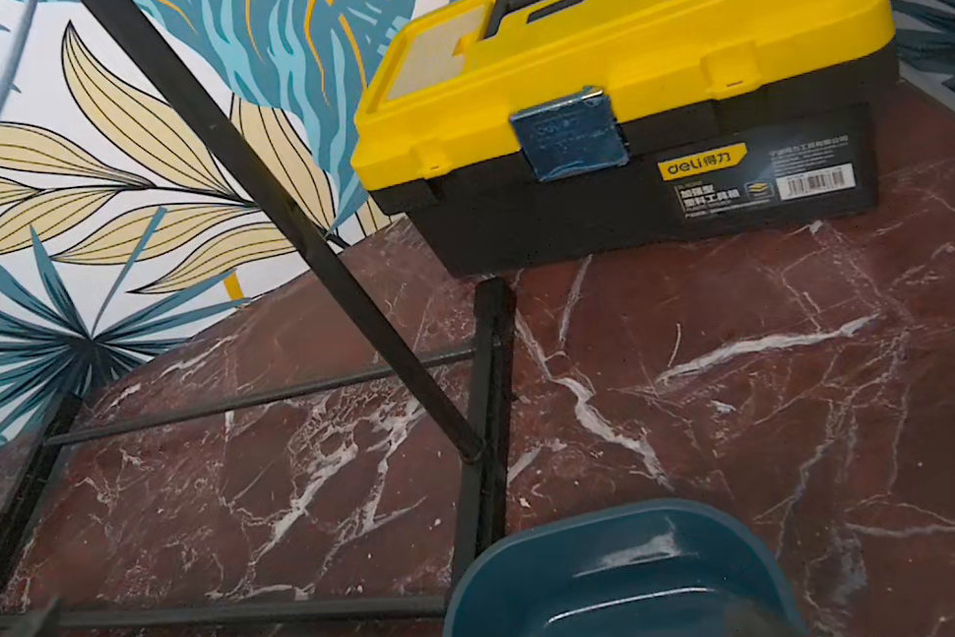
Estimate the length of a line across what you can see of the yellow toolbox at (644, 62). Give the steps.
Real size: about 34.3 cm
Edges: (356, 112), (892, 20)
Size in the image = sqrt((892 - 356)^2 + (112 - 20)^2) = 544 px
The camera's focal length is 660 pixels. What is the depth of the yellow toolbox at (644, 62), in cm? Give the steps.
Depth = focal length * real size / size in the image = 660 * 34.3 / 544 = 41.6 cm
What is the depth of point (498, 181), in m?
0.497
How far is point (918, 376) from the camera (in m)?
0.366
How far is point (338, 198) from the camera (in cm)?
76.3
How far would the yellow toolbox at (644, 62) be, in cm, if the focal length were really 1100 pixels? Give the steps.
Depth = focal length * real size / size in the image = 1100 * 34.3 / 544 = 69.4 cm
